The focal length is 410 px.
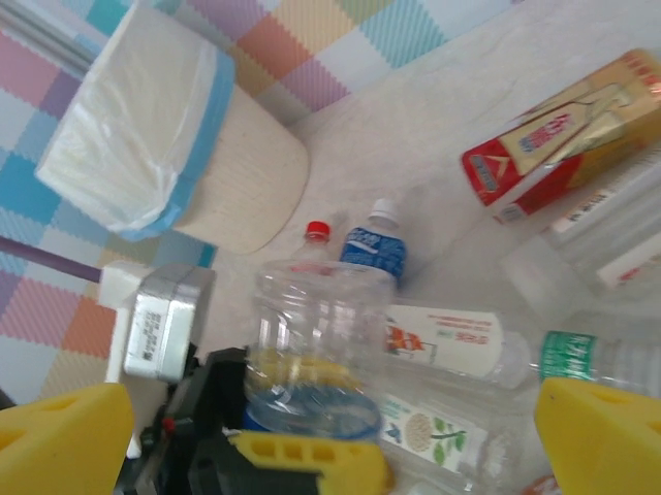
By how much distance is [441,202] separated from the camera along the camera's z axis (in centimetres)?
42.2

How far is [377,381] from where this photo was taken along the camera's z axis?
0.19m

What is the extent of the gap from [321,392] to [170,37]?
477 mm

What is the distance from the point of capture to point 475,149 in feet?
1.09

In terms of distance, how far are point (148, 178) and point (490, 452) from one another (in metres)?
0.44

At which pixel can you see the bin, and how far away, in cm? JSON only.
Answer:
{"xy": [176, 144], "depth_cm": 48.8}

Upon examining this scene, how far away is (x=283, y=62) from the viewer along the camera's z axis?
0.63 metres

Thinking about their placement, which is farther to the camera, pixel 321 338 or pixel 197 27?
pixel 197 27

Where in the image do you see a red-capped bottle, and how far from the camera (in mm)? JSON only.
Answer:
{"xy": [323, 232], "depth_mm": 490}

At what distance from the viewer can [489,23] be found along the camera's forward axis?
48.4cm

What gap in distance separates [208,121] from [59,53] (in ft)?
1.23

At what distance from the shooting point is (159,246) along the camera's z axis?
30.24 inches

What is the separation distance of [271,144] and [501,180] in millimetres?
365

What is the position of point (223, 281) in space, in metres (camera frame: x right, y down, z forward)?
(-0.172, 0.054, 0.683)

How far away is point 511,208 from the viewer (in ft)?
1.06

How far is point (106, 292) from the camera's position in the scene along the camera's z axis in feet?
0.60

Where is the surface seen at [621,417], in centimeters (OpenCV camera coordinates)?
(5.1, 2.9, 7.0)

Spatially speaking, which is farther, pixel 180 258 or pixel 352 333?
pixel 180 258

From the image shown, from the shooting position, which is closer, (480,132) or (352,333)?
(352,333)
